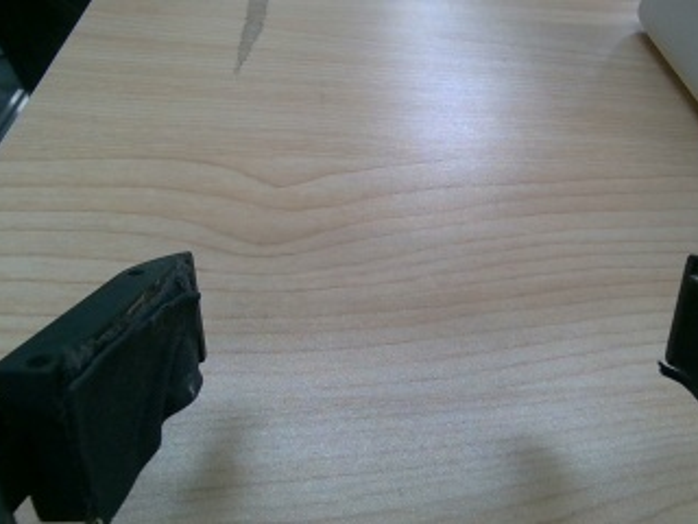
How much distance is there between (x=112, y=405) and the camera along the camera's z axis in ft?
0.211

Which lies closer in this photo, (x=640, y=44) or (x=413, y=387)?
(x=413, y=387)

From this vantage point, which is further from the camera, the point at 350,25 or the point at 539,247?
the point at 350,25

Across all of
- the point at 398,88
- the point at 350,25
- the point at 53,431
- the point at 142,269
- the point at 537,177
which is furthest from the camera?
the point at 350,25

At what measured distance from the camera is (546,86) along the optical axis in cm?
20.7

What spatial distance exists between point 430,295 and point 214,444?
0.067 metres

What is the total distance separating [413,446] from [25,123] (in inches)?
6.49

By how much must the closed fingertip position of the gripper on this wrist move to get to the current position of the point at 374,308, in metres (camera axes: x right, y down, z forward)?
(-0.012, 0.006, 0.018)

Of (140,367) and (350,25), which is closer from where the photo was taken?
(140,367)

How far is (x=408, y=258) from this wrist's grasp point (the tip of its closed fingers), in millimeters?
31

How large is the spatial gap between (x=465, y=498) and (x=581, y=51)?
0.734 ft

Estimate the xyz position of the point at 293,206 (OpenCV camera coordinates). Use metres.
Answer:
(-0.017, -0.018, 0.151)

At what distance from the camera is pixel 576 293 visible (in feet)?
0.449

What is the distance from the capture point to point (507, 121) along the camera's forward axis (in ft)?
0.618

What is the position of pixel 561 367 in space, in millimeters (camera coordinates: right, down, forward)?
(57, 28, 121)

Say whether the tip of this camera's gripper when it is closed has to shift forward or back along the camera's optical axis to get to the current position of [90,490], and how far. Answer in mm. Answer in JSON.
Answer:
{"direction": "back", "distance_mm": 50}

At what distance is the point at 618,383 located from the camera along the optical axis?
0.120m

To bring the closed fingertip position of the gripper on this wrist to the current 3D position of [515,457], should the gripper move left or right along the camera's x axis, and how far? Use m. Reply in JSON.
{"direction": "right", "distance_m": 0.020}

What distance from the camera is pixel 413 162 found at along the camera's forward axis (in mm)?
168

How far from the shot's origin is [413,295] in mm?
133

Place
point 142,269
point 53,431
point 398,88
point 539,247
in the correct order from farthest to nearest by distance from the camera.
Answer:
point 398,88, point 539,247, point 142,269, point 53,431

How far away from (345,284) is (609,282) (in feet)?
0.267

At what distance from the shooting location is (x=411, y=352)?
0.401 feet

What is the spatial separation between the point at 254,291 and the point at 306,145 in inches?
2.53

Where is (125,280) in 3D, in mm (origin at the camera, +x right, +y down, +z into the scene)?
(-35, 3, 76)

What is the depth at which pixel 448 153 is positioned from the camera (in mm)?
173

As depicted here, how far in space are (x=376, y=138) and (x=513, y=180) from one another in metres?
0.053
